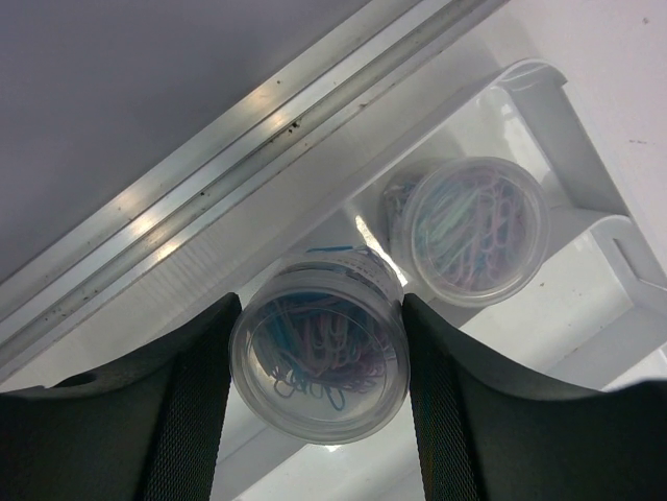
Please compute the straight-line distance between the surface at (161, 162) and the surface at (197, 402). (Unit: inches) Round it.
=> Somewhere around 6 in.
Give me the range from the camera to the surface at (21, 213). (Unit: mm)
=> About 196 mm from the camera.
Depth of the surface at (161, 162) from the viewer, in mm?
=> I'd say 201 mm.
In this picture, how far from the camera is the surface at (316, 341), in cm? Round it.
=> I'd estimate 13 cm.
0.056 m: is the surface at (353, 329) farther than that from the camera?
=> yes
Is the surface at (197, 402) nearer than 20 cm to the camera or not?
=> yes
